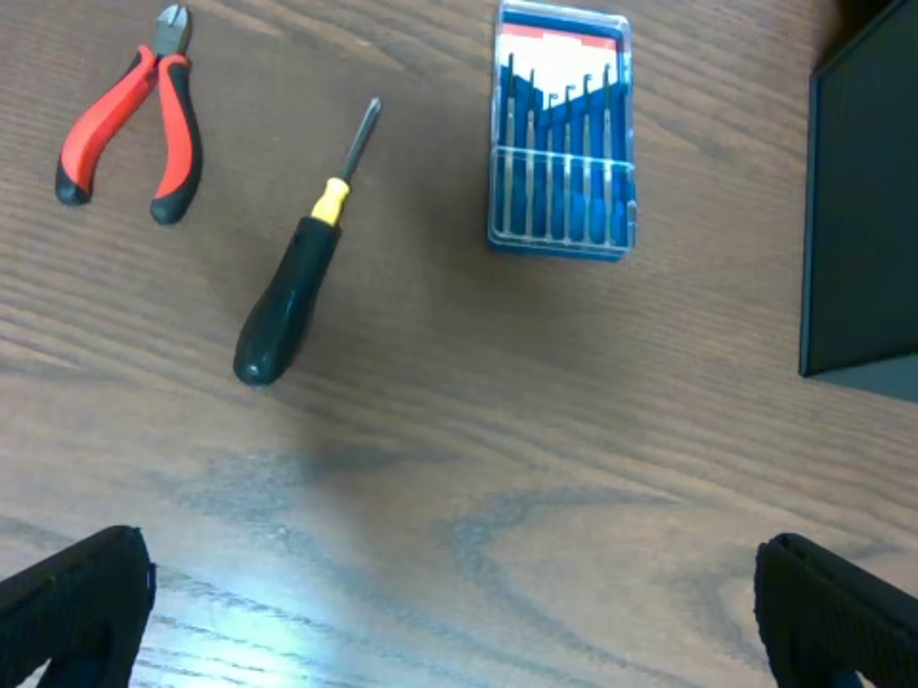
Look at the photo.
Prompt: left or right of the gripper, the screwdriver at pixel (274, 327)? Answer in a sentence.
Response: To line up with the screwdriver at pixel (274, 327), the gripper must shift left.

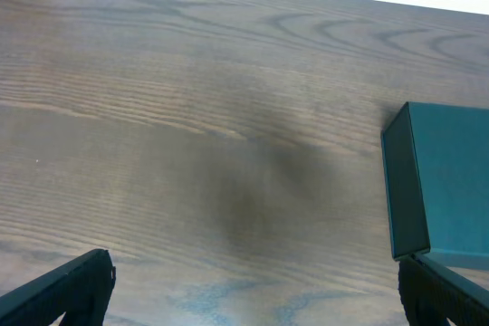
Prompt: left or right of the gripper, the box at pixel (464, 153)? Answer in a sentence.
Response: To line up with the box at pixel (464, 153), the gripper must shift right.

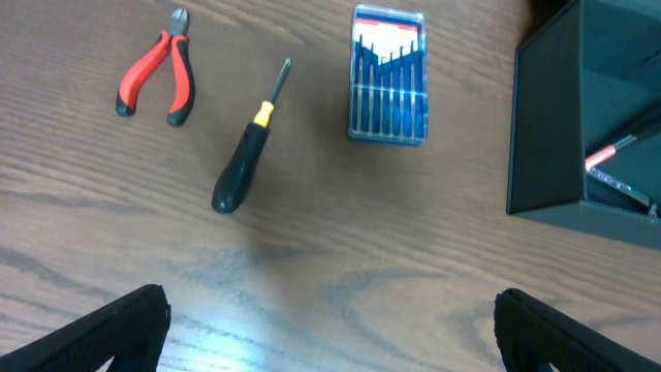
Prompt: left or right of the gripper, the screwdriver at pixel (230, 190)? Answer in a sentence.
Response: To line up with the screwdriver at pixel (230, 190), the gripper must shift left.

